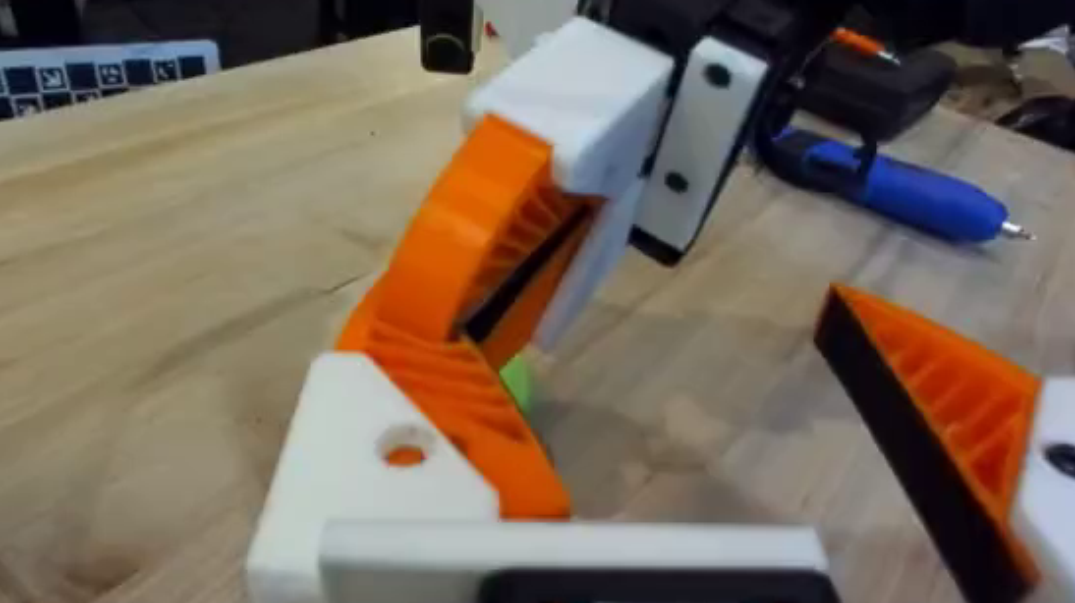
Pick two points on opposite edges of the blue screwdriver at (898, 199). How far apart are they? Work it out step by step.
Actual size ≈ 4.5 cm
Edges: (891, 219), (910, 166)
Size in the image = √((910 − 891)² + (219 − 166)²) = 56 px
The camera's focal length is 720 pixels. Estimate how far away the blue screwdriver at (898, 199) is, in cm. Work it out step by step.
Distance = focal length × actual size ÷ size in the image = 720 × 4.5 ÷ 56 = 57.9 cm
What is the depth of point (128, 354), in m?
0.374
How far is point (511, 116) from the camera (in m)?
0.162
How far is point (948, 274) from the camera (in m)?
0.545
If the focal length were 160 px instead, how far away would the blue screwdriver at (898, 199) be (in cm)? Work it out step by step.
Distance = focal length × actual size ÷ size in the image = 160 × 4.5 ÷ 56 = 12.9 cm
